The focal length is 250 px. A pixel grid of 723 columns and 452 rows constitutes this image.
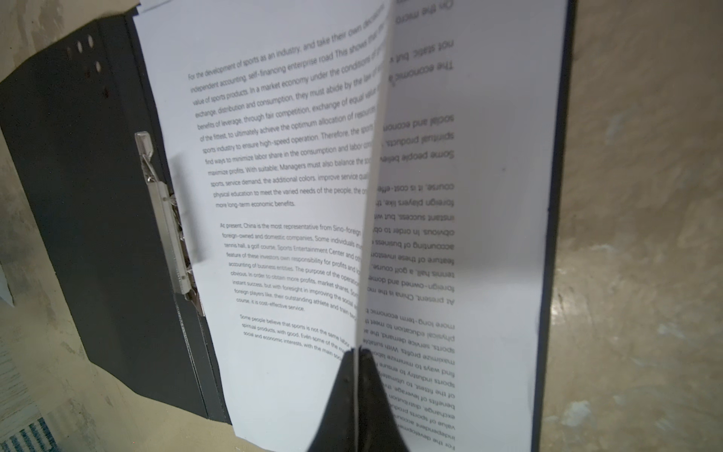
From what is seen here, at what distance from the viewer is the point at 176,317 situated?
0.219 m

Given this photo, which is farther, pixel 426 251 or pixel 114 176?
pixel 114 176

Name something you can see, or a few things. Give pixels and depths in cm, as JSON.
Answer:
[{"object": "sheet", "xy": [293, 156], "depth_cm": 13.9}]

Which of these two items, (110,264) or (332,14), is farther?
(110,264)

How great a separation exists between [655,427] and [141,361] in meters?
0.390

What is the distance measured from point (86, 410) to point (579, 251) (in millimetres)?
646

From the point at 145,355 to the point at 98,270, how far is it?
9.4cm

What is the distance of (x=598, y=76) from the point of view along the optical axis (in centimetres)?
8.8

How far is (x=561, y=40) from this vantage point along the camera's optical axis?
8.9 centimetres

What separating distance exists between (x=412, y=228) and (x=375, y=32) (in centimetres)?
8.3

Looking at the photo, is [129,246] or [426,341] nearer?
[426,341]

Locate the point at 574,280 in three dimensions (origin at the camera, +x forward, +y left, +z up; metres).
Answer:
(0.105, -0.090, -0.022)

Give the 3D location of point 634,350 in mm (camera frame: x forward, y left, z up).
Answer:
(103, -112, -48)

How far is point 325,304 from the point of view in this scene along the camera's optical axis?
0.156m

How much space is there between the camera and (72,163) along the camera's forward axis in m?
0.226

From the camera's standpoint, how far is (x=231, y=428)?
0.782 ft

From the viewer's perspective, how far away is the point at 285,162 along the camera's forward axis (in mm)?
142

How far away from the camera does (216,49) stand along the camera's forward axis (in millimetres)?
141
